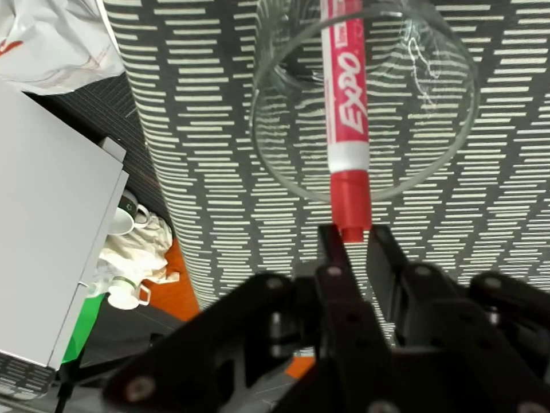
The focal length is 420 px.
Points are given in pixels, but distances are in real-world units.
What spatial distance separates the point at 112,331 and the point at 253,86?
1.50m

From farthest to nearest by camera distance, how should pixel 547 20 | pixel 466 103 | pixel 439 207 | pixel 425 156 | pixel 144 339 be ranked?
pixel 144 339
pixel 439 207
pixel 425 156
pixel 466 103
pixel 547 20

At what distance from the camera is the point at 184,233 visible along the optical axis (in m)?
0.32

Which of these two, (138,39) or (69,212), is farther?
(69,212)

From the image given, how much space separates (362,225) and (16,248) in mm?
645

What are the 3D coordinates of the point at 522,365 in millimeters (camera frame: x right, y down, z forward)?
(47, 30, 80)

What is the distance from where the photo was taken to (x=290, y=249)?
336 mm

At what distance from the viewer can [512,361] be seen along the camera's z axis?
0.271 feet

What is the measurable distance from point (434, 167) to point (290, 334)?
19.1 cm

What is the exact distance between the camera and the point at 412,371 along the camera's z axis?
8.9cm

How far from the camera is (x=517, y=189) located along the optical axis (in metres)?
0.30

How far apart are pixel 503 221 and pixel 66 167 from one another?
2.368 feet

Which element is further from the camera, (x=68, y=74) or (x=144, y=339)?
(x=144, y=339)

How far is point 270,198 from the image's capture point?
11.62 inches

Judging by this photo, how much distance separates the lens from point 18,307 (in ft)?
2.02

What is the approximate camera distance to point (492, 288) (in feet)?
0.38

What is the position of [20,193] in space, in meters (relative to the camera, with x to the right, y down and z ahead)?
(-0.414, -0.022, 0.686)

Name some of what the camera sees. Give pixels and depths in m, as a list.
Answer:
- pen (349, 102): 0.173 m
